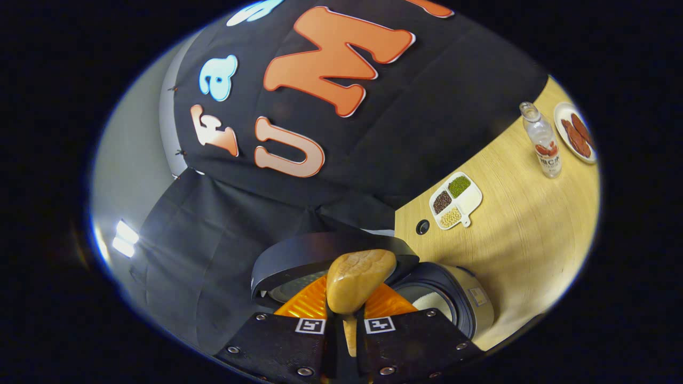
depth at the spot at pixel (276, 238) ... 93.8 centimeters
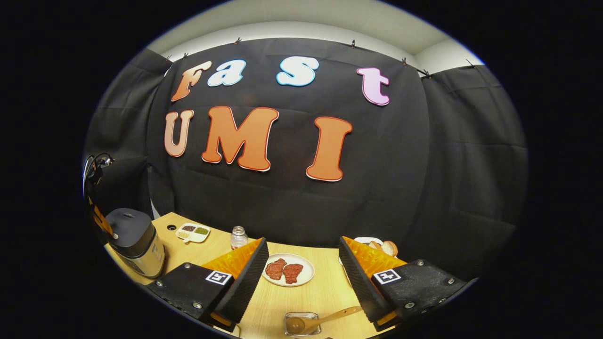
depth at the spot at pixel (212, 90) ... 62.0 centimeters
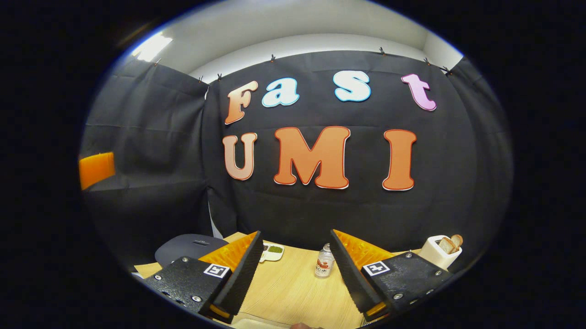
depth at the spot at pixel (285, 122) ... 72.8 centimeters
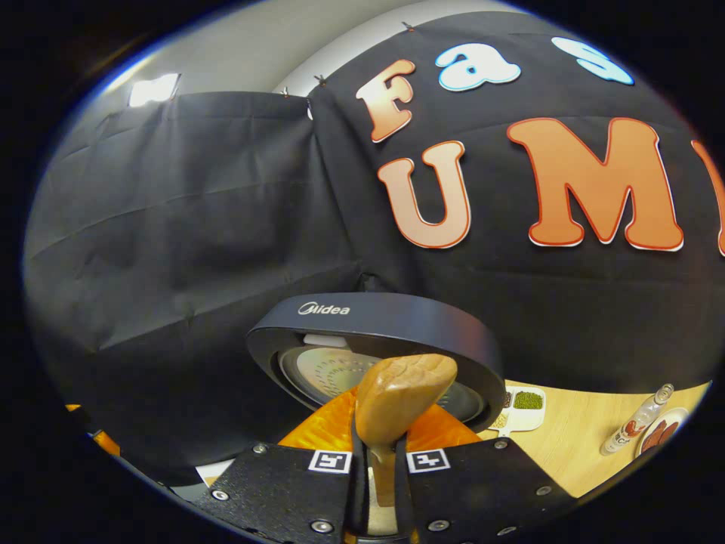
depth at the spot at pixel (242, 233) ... 78.9 centimeters
